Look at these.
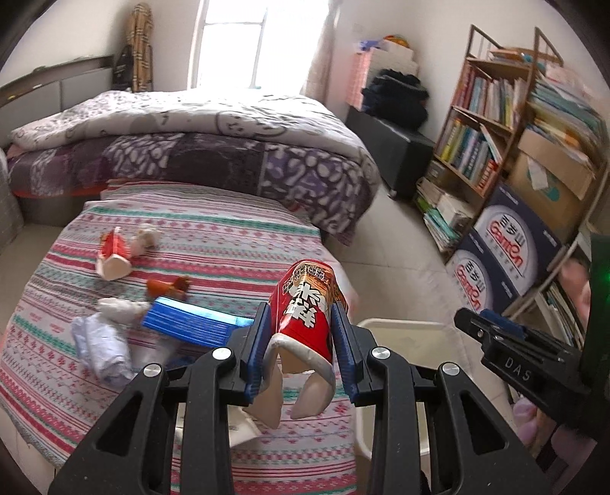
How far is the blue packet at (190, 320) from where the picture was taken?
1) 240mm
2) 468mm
1
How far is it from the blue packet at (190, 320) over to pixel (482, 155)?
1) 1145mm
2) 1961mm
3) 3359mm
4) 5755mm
1
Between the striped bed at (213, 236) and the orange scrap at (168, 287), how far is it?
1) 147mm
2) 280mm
1
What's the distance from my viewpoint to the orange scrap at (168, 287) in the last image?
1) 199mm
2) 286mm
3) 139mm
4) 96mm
2
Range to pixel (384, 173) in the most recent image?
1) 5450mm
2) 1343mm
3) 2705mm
2
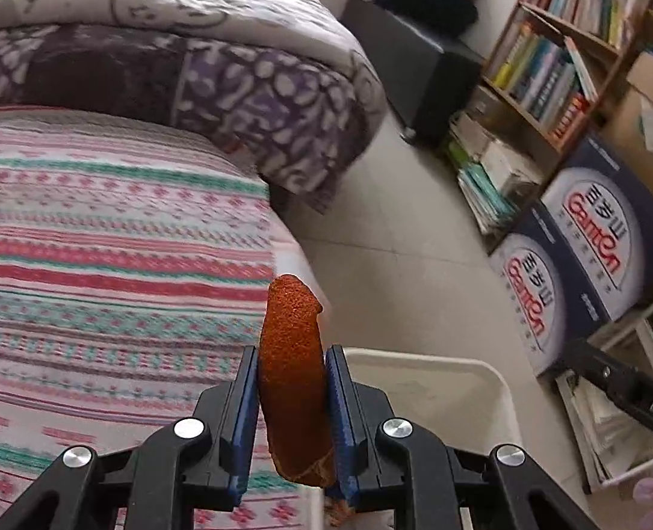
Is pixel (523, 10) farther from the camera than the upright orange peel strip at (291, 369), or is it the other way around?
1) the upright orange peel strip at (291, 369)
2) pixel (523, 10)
2
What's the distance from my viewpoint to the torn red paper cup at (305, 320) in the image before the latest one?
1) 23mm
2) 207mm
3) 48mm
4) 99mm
4
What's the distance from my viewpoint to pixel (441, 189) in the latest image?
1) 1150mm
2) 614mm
1
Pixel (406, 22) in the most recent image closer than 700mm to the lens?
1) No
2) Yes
1
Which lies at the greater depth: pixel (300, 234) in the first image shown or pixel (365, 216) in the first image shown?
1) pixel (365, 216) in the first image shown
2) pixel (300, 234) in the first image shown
1
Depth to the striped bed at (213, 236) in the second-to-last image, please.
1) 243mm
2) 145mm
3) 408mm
3
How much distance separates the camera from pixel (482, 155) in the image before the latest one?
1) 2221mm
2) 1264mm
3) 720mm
3
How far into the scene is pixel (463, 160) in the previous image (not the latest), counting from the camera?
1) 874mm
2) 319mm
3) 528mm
1
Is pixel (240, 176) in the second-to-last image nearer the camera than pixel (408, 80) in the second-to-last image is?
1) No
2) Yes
2
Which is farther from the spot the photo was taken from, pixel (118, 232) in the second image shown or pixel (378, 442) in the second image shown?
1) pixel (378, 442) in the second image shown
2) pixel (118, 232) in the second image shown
2
